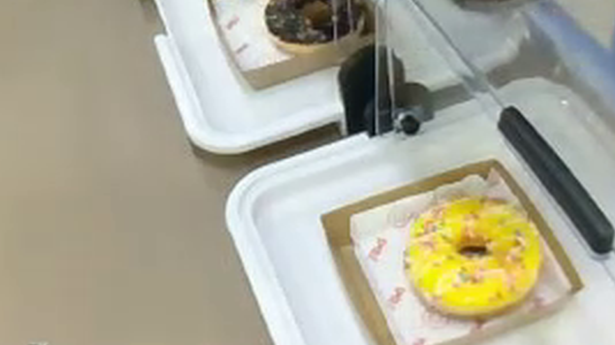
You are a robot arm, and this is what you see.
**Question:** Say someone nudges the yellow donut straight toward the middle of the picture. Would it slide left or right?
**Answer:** left

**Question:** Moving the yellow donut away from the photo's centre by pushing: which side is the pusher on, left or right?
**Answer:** left

